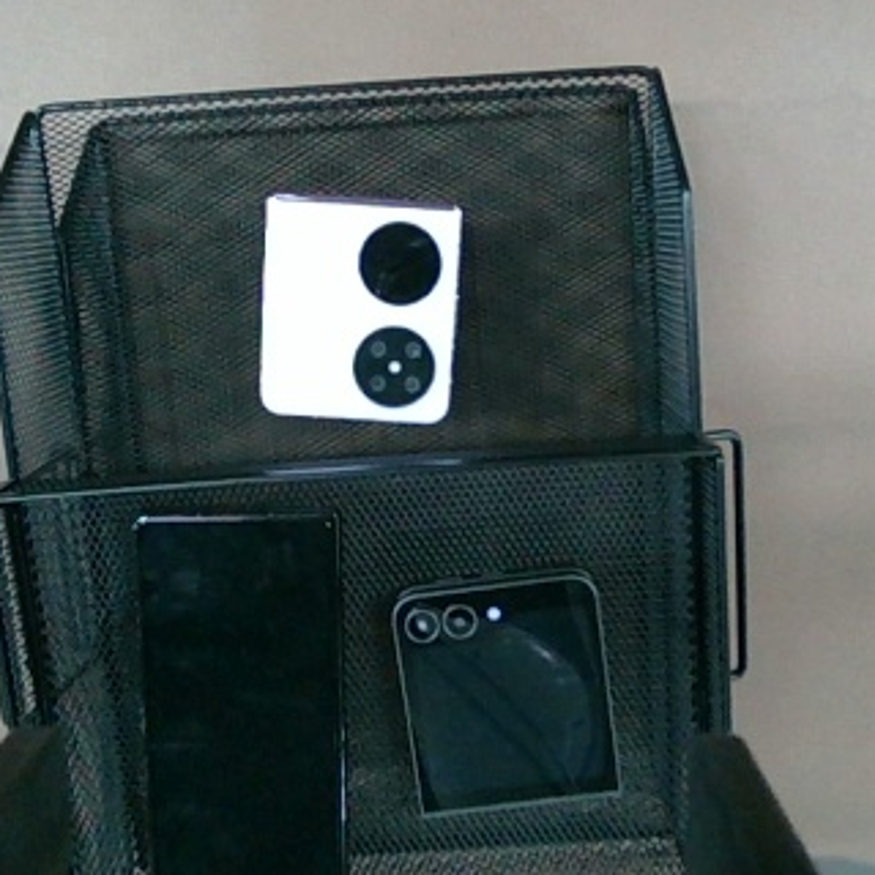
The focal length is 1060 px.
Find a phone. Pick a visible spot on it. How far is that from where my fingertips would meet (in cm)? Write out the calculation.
Where the fingertips would meet: pixel (388, 761), depth ≈ 16.4 cm
Phone: pixel (241, 591), depth ≈ 36.6 cm
Forward = object depth - fingertip depth = 36.6 - 16.4 = 20.2 cm
Right of the fingertips ≈ -6.4 cm
Down from the fingertips ≈ 1.5 cm
Distance = sqrt(forward^2 + right^2 + down^2) = sqrt(20.2^2 + (-6.4)^2 + 1.5^2) = 21.2 cm
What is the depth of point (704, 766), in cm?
13.8
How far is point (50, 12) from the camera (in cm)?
46.9
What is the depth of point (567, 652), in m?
0.365
